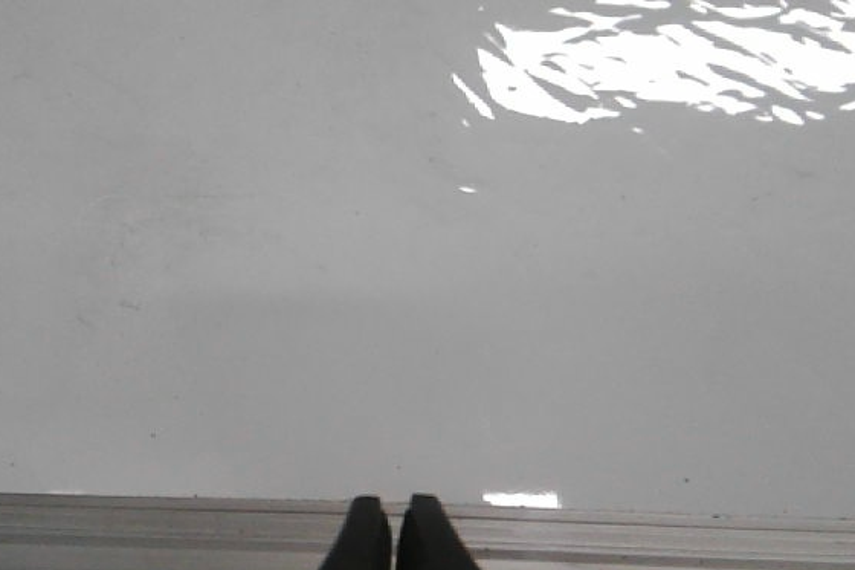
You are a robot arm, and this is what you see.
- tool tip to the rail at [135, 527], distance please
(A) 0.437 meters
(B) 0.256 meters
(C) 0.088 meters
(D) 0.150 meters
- C
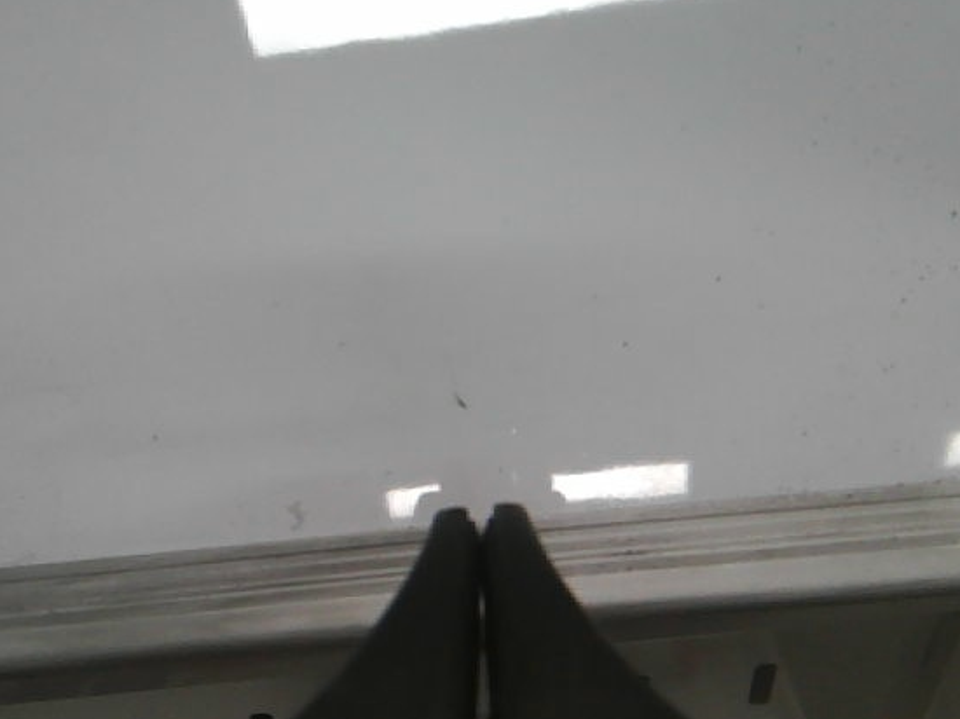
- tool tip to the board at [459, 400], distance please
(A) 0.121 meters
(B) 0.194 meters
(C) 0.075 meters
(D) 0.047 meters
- C
